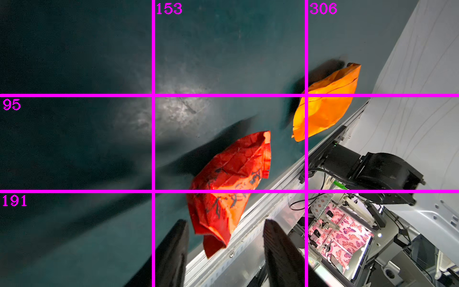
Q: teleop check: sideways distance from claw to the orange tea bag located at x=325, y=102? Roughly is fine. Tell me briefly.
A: Probably 11 cm right.
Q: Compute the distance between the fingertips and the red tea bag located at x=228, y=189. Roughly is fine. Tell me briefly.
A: Around 2 cm, I'd say.
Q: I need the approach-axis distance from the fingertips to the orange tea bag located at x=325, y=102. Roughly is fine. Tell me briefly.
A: The orange tea bag located at x=325, y=102: 12 cm.
